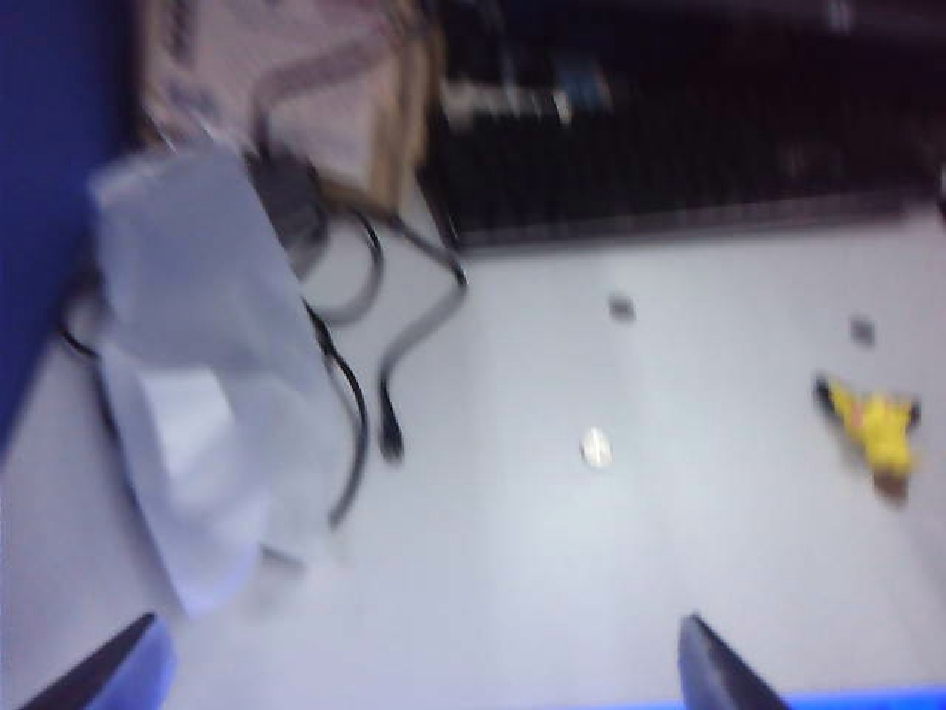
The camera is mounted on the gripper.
Prompt: you're the gripper. is the crumpled white plastic bag at 207,372 less than 100 millimetres from your fingertips?
A: No
B: Yes
Response: A

